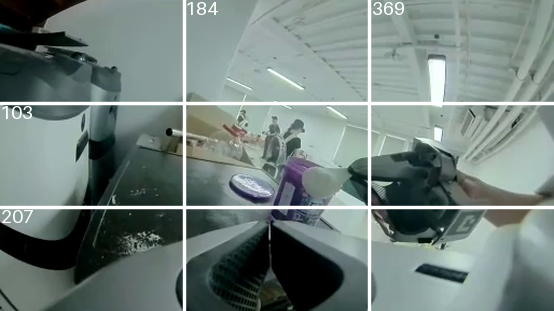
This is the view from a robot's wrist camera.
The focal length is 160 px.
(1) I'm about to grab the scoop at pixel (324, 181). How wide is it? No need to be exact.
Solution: 4 centimetres
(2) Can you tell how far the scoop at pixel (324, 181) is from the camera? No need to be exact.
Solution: 19 centimetres
